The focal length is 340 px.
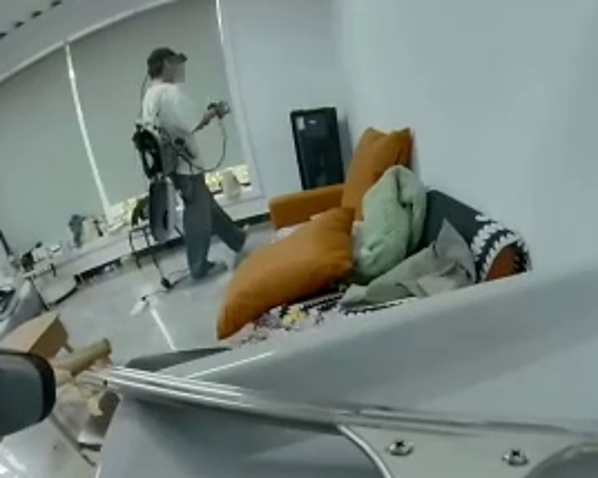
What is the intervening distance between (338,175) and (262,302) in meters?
2.324

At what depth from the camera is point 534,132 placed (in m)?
0.522

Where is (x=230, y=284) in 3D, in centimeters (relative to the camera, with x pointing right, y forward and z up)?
(-25.1, 132.6, -15.9)

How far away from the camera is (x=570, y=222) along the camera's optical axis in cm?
44.4

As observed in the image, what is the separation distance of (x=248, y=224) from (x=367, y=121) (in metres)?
2.316

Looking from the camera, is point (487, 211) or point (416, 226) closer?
point (487, 211)

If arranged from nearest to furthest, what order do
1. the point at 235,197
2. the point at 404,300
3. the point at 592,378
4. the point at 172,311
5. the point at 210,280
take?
1. the point at 592,378
2. the point at 404,300
3. the point at 172,311
4. the point at 210,280
5. the point at 235,197

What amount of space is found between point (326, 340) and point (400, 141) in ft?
4.258

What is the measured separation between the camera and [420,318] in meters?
0.164

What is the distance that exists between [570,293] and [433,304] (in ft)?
0.293

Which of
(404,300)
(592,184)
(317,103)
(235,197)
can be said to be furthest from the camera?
(235,197)

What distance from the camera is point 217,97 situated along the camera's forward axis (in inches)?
155.03

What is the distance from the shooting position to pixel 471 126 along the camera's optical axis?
782 mm

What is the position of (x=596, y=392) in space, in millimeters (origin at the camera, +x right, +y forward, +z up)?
(125, 96, -63)

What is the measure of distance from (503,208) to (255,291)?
0.821 meters

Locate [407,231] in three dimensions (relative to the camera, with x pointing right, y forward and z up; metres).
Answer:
(0.317, 1.011, 0.032)

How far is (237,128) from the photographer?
13.093 feet

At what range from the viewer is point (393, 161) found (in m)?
1.343

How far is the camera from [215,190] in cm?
433.6

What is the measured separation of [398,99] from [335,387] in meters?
1.508

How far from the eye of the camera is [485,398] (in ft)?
0.386

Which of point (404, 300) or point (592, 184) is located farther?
point (404, 300)

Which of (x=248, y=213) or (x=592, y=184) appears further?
(x=248, y=213)
